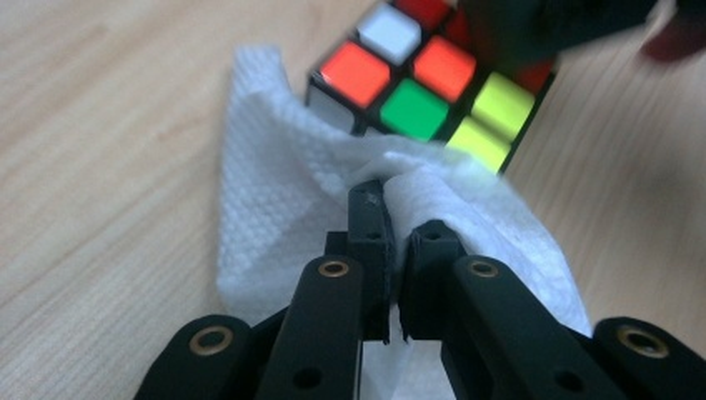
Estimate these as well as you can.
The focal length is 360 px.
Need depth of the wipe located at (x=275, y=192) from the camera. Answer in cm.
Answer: 12.0 cm
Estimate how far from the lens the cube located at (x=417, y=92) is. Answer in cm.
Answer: 9.7 cm
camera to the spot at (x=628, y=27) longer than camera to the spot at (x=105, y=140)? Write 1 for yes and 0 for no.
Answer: 0
